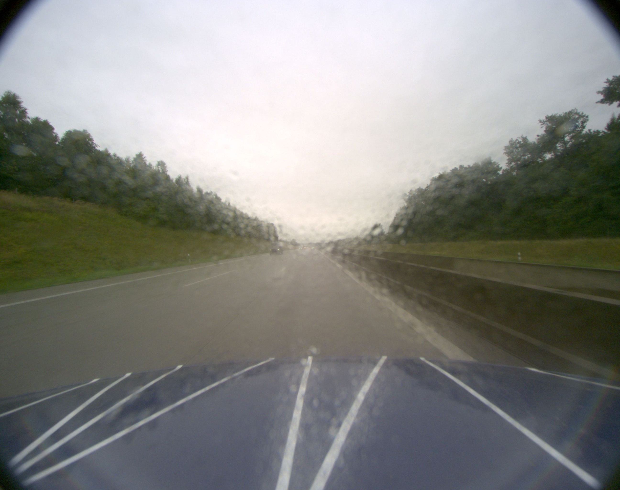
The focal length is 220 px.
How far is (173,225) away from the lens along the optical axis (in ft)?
123

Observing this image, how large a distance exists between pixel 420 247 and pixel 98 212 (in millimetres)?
61299

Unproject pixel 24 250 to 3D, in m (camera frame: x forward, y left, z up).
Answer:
(13.97, 18.38, -0.17)

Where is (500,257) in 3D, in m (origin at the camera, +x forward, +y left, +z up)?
(29.40, -25.64, -1.38)

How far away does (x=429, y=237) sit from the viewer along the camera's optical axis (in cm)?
7206

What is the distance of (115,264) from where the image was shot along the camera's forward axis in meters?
17.2

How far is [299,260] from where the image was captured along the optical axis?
24.5 m

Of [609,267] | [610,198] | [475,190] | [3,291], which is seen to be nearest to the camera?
[3,291]

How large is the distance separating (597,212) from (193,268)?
5016 centimetres

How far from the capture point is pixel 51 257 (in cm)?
1471

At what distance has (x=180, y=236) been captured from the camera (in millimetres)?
35270

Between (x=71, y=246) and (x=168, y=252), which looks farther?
(x=168, y=252)

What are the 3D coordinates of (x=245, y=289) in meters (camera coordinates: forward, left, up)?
(8.51, 2.56, -1.65)

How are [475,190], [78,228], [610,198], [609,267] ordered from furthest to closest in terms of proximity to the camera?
[475,190] → [610,198] → [78,228] → [609,267]

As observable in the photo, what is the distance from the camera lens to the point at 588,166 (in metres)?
33.8

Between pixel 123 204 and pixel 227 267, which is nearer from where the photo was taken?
pixel 227 267

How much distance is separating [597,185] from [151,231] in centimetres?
6116

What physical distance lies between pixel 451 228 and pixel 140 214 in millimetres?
68122

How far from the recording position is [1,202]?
1891cm

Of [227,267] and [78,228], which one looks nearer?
[227,267]

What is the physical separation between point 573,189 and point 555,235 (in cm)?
702

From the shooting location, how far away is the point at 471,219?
55697 millimetres

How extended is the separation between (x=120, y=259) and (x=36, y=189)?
25219mm
